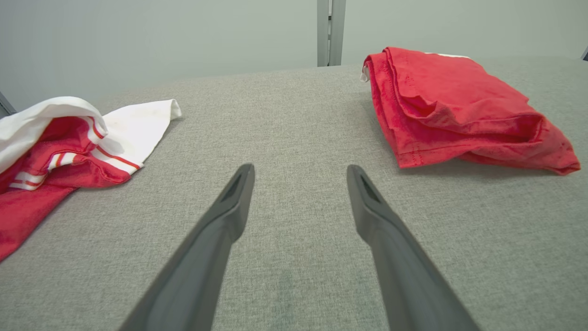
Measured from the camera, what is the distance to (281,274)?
0.508ft

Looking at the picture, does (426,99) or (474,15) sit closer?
(426,99)

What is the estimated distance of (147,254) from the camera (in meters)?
0.167

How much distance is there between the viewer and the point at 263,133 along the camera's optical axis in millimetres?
256

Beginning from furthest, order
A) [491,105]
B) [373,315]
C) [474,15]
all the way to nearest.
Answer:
[474,15]
[491,105]
[373,315]

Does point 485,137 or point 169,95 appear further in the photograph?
point 169,95

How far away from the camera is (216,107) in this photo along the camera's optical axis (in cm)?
30.6

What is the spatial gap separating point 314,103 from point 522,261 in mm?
243

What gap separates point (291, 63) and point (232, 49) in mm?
176

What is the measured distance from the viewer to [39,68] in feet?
1.995

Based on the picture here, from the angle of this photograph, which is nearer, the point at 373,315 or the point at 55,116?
the point at 373,315

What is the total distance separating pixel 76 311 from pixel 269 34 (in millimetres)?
681

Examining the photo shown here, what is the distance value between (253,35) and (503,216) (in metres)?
0.670

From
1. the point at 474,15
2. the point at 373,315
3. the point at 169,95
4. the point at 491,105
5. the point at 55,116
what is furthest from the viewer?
the point at 474,15

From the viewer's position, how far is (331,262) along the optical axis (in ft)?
0.519

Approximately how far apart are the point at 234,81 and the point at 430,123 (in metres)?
0.310

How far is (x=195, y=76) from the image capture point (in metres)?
0.683

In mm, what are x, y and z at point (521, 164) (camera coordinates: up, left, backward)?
(1, -195, -190)

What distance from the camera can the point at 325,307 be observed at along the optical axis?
0.142m

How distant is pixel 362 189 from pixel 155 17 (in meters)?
0.734

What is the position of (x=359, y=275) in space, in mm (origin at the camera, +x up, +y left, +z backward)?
(-73, -43, -152)

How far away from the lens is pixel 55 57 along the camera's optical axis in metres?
0.598

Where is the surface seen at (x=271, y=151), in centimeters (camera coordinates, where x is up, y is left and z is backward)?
(1.5, 2.2, -23.4)
